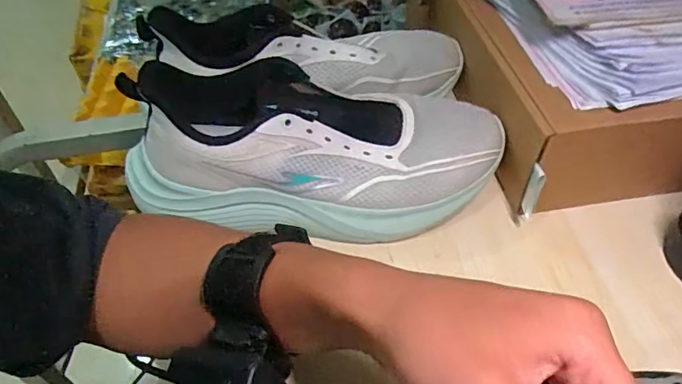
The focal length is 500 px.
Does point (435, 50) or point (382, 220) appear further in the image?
point (435, 50)

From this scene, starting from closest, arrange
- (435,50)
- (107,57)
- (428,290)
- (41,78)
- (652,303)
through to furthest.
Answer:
(428,290) → (652,303) → (435,50) → (107,57) → (41,78)

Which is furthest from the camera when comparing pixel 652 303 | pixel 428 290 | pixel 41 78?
pixel 41 78

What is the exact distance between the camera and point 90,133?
1.943 ft

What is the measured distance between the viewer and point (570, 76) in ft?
1.22

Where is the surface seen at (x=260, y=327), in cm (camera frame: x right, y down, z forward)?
(-4.1, 6.8, 25.3)

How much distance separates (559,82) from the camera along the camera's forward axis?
1.216 ft

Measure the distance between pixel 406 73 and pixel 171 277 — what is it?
26.6 cm

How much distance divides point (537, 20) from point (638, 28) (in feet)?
0.23

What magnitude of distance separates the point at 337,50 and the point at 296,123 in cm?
10.5

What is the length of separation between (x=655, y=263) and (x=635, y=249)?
0.02 m

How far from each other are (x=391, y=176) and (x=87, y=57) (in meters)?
1.44

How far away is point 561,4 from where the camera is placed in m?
0.38

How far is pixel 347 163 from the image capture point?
1.206 feet

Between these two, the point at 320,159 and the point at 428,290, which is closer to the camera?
the point at 428,290

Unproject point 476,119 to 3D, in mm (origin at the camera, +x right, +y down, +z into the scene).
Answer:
(104, -56, 389)

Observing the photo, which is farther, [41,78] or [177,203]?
[41,78]

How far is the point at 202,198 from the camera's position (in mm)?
361

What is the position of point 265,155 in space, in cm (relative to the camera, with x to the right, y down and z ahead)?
(-5.1, -2.5, 34.1)

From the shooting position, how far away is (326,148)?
362 millimetres

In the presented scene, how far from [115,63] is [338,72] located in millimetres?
719

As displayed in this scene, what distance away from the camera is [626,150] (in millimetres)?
379

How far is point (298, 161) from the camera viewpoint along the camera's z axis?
0.35 m
